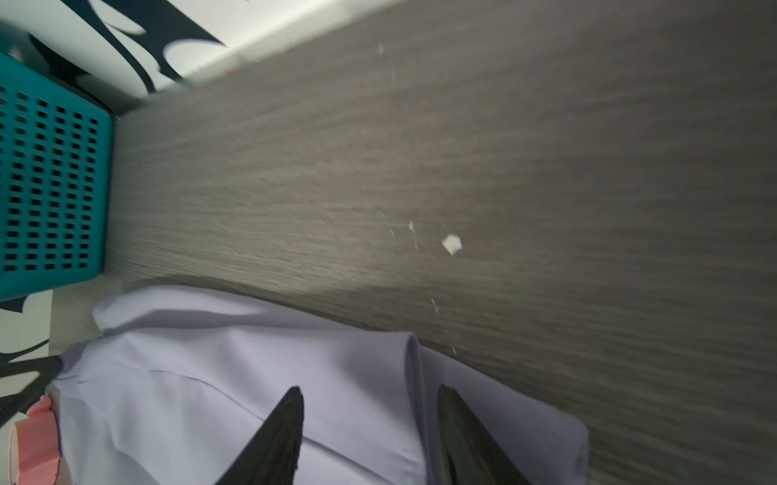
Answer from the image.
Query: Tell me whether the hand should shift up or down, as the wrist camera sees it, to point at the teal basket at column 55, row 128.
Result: up
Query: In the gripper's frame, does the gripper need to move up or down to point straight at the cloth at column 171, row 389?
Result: down
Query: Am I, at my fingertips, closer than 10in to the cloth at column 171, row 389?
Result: yes
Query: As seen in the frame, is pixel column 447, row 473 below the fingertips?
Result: yes
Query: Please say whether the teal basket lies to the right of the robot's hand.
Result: no
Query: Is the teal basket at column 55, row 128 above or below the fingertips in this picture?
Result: above
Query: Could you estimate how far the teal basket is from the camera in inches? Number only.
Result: 11.3
